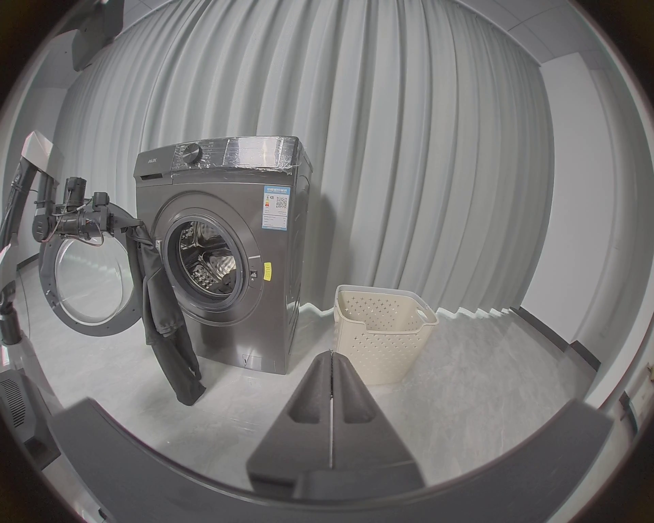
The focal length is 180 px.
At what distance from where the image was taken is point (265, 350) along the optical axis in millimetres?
604

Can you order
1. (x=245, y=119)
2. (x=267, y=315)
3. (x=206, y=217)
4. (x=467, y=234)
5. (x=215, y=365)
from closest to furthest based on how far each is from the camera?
(x=206, y=217) < (x=267, y=315) < (x=215, y=365) < (x=245, y=119) < (x=467, y=234)

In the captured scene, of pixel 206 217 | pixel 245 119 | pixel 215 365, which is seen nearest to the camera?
pixel 206 217

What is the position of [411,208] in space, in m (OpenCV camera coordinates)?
(0.498, -0.315, 0.965)

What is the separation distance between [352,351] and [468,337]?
1.019 m

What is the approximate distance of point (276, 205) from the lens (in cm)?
43.0

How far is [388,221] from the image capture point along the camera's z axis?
101.7 centimetres

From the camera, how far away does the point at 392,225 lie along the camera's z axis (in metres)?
1.021

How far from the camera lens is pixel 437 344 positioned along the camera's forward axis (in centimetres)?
92.8

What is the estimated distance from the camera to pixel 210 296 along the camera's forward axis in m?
0.602

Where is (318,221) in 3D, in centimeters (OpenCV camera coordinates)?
(-5.1, -23.0, 101.4)

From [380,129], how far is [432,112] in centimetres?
36.0

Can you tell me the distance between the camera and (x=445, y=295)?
3.922ft

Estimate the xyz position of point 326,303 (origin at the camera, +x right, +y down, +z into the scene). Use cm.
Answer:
(-0.4, 28.2, 116.6)

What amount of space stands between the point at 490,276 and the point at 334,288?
1.263m

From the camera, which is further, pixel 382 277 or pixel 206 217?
pixel 382 277

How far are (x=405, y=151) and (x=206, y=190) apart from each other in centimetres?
99.0

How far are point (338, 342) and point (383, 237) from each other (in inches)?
27.49

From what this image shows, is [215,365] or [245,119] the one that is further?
[245,119]

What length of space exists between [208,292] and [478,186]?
160.2cm

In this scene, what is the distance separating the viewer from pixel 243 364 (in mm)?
641

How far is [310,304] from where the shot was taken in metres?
1.189
